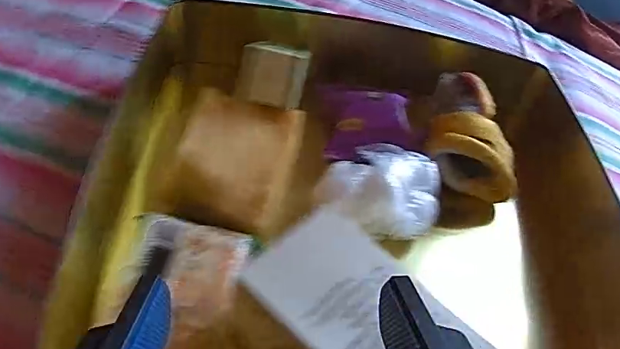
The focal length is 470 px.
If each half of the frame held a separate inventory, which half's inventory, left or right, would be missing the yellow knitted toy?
Left.
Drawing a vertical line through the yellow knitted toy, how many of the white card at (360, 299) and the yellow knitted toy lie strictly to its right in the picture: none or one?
None.
